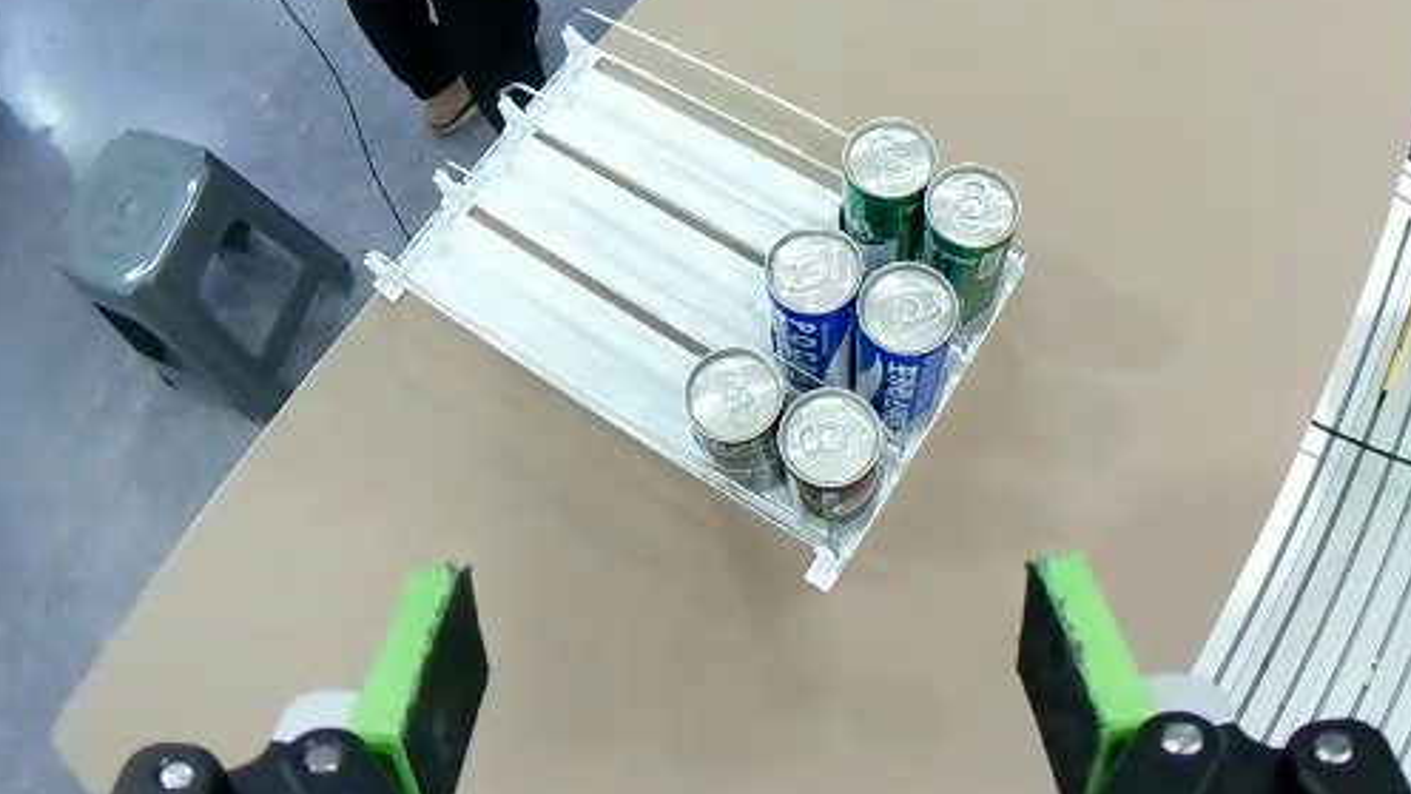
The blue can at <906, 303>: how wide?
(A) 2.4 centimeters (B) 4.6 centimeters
B
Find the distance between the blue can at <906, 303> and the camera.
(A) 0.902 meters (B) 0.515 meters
B
